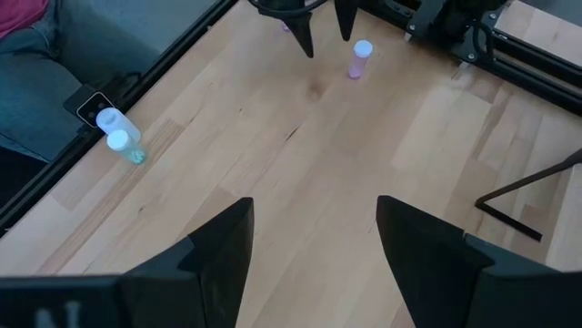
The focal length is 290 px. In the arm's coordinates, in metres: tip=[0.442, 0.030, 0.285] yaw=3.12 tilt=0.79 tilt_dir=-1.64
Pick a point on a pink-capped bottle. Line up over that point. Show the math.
Pink-capped bottle: at (362, 48)
Going straight down, the gripper lands at: (291, 272)
Error right in the image ≈ 0.102 m
Error up in the image ≈ 0.305 m
Image right, in the arm's axes = (cos(yaw), sin(yaw)) = (cos(3.12), sin(3.12)) = (-1.000, 0.022)
Image up, in the arm's axes = (-sin(yaw), cos(yaw)) = (-0.022, -1.000)
Move = error right · image right + error up · image up = 0.102 · (-1.000, 0.022) + 0.305 · (-0.022, -1.000) = (-0.109, -0.303) m
New position = tip + move = (0.442, 0.030) + (-0.109, -0.303) = (0.333, -0.273) m
Distance to move = √((-0.109)² + (-0.303)²) = 0.322 m
Already lined up (within 0.02 m)? 0.322 ≥ 0.02, so no
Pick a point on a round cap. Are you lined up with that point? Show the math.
Round cap: at (118, 138)
Going straight down, the gripper lands at: (291, 272)
Error right in the image ≈ -0.220 m
Error up in the image ≈ 0.153 m
Image right, in the arm's axes = (cos(yaw), sin(yaw)) = (cos(3.12), sin(3.12)) = (-1.000, 0.022)
Image up, in the arm's axes = (-sin(yaw), cos(yaw)) = (-0.022, -1.000)
Move = error right · image right + error up · image up = -0.220 · (-1.000, 0.022) + 0.153 · (-0.022, -1.000) = (0.217, -0.158) m
New position = tip + move = (0.442, 0.030) + (0.217, -0.158) = (0.659, -0.128) m
Distance to move = √(0.217² + (-0.158)²) = 0.268 m
Lined up (within 0.02 m)? 0.268 ≥ 0.02, so no
